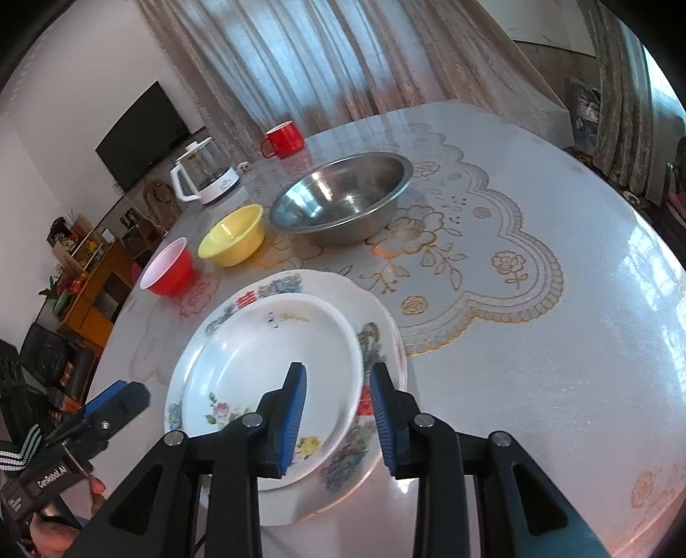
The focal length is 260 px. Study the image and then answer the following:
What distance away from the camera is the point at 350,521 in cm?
12.6

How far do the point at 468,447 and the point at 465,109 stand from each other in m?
0.751

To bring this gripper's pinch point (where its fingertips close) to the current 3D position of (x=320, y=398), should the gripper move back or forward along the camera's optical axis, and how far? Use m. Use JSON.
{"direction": "forward", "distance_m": 0.052}

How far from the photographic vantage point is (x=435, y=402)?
0.159 meters

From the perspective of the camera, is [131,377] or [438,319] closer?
[438,319]

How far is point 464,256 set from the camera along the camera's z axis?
0.738ft

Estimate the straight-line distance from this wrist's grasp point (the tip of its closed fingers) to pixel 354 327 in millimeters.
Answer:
49

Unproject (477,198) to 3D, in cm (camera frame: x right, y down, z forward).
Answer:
(16.8, -12.1, 26.8)

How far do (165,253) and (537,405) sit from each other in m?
0.568

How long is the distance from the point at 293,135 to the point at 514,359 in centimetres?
71.7

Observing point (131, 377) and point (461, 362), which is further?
point (131, 377)

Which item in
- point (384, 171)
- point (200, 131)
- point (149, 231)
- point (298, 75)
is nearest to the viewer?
point (384, 171)

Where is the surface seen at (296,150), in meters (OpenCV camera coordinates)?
(-0.114, -0.413, 0.645)

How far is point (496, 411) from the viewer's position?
5.42 inches

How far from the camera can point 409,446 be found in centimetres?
7.1

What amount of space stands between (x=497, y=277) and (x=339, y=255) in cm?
16.8

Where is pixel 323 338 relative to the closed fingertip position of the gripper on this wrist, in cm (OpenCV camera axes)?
(-1.2, -0.7, 7.0)

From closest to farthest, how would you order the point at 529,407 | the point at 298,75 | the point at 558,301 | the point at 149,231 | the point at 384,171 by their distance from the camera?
the point at 529,407, the point at 558,301, the point at 384,171, the point at 298,75, the point at 149,231

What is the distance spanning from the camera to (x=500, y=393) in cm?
14.4

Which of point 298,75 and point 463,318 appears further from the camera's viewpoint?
point 298,75

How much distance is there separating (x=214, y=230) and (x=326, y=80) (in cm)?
162.3

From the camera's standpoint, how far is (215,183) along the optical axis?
610mm

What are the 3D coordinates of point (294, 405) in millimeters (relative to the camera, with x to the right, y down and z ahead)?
(-16, 38, 89)

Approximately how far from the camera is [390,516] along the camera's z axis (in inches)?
4.76

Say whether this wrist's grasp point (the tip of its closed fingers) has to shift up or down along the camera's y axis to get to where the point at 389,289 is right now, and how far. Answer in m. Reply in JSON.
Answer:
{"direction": "up", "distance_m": 0.046}

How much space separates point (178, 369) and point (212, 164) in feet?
2.019

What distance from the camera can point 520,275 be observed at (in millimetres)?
188
